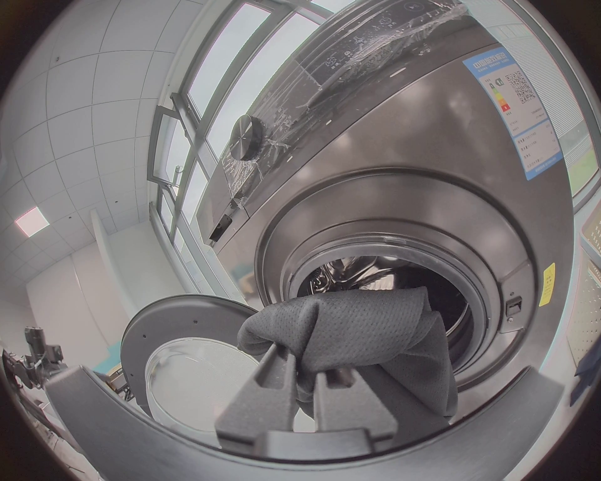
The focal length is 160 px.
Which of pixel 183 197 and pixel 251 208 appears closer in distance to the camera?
pixel 251 208

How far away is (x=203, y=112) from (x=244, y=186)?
5.913ft

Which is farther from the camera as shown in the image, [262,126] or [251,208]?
[251,208]

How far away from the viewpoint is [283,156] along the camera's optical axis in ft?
0.560

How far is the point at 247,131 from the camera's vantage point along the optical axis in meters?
0.171

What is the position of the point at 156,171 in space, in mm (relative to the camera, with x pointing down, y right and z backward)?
(-1176, -2493, -2100)

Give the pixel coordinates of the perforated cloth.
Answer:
[369, 325]

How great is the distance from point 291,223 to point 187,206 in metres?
2.769

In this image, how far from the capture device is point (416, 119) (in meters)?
0.095

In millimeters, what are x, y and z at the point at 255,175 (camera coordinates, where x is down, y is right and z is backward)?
(-84, -59, -201)

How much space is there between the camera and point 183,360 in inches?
8.79

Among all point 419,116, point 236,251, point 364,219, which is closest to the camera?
point 419,116

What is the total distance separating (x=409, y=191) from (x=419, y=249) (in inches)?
2.27

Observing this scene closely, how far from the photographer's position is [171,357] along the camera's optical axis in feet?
0.722

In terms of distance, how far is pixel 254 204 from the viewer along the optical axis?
0.229 meters

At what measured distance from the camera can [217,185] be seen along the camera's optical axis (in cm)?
26.6

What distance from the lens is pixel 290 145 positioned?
0.527 ft

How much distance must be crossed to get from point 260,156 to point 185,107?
2203mm
